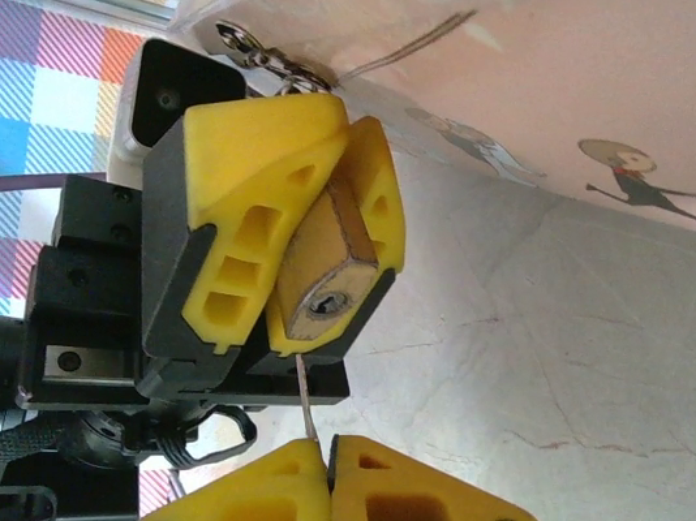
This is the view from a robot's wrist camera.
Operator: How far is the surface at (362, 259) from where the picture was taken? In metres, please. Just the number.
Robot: 0.105
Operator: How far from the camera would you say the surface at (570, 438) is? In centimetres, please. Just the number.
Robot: 18.0
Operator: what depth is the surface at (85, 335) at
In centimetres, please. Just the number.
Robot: 13.9
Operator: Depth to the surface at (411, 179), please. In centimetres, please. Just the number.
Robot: 28.3
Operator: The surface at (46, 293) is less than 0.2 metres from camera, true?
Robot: yep
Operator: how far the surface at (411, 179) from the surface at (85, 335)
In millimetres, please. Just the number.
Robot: 191
